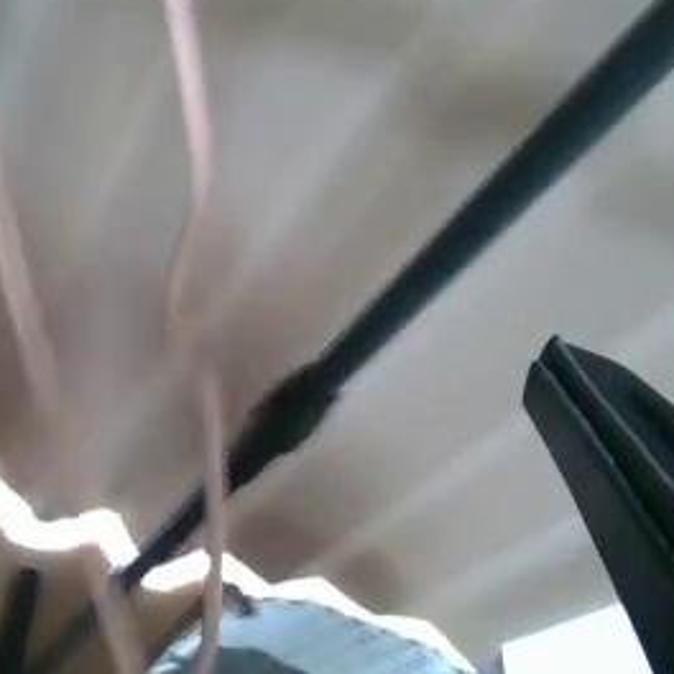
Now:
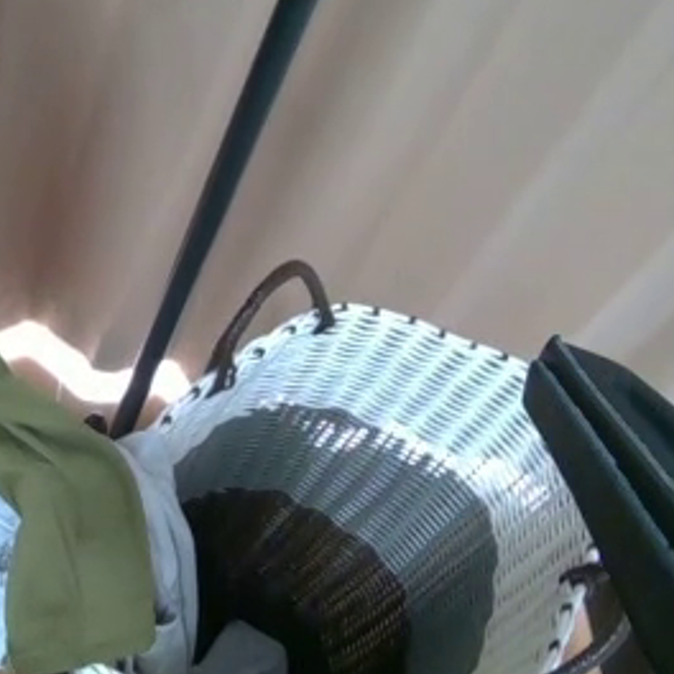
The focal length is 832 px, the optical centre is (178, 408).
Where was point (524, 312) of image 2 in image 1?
[450, 523]
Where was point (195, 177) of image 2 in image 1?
[144, 394]
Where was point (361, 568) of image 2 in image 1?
out of view
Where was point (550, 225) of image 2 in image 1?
[480, 470]
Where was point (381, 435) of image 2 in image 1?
[296, 666]
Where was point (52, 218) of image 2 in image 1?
[1, 401]
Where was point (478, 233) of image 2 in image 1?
[413, 466]
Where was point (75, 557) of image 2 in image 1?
out of view
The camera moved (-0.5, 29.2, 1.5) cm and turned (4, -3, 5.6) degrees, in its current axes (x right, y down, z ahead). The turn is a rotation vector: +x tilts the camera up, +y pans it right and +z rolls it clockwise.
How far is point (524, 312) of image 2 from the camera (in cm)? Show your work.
In image 1: (450, 523)
Lens distortion: small
Without the rotation = (450, 523) rotated by (-4, 3, -5.6) degrees = (516, 555)
Shift in y = 555 − 312 = 243 px
Pixels from centre = 555 − 408 = 147 px
Depth = (focal length × move down − pixels from centre × move ahead) ÷ shift = (832 × 29.2 − 147 × 1.5) ÷ 243 = (24294.4 − 220.5) ÷ 243 = 24073.9 ÷ 243 = 99.1 cm
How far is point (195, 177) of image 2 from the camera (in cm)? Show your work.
In image 1: (144, 394)
Lens distortion: small
Without the rotation = (144, 394) rotated by (-4, 3, -5.6) degrees = (189, 453)
Shift in y = 453 − 177 = 276 px
Pixels from centre = 453 − 408 = 45 px
Depth = (focal length × move down − pixels from centre × move ahead) ÷ shift = (832 × 29.2 − 45 × 1.5) ÷ 276 = (24294.4 − 67.5) ÷ 276 = 24226.9 ÷ 276 = 87.8 cm
